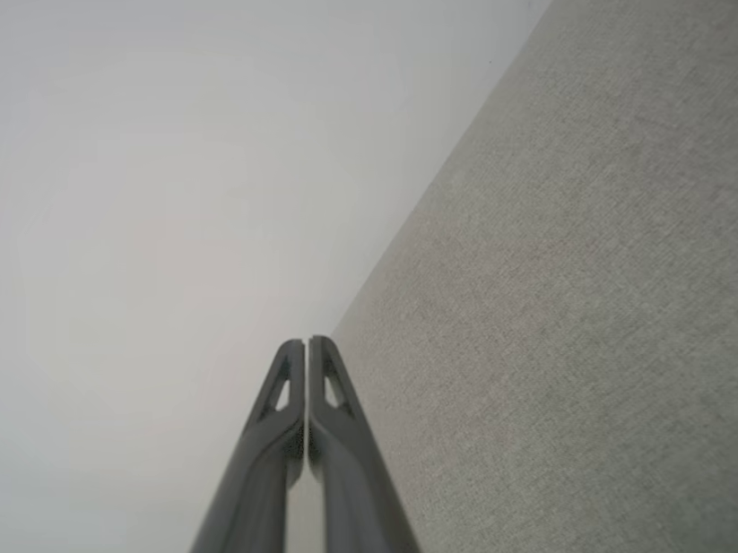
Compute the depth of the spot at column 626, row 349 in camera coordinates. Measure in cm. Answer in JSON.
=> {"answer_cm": 18.6}
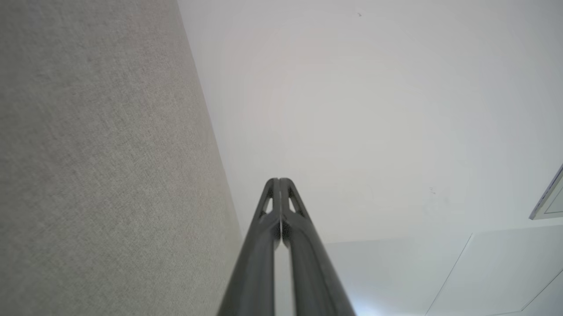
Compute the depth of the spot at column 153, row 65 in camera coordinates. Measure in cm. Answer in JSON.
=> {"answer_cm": 24.4}
